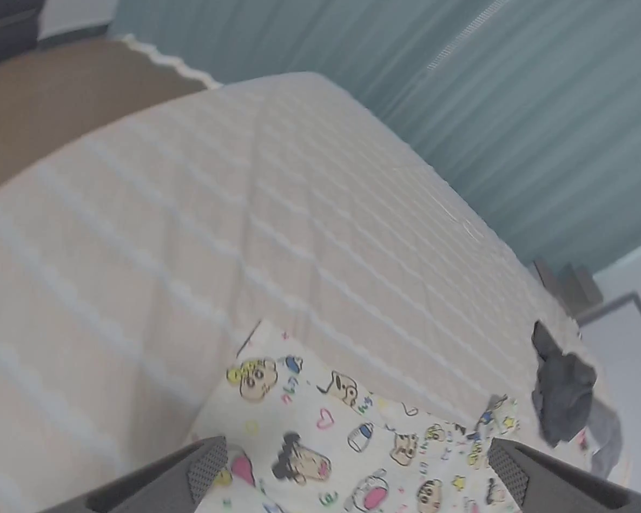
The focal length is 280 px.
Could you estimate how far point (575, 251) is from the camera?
1.375 metres.
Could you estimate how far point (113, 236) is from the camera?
0.268 metres.
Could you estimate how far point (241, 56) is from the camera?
1.257 metres.
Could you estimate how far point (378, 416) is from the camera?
0.289 metres.
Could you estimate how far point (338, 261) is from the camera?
0.431 metres.
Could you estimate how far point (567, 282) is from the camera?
1.427 metres.
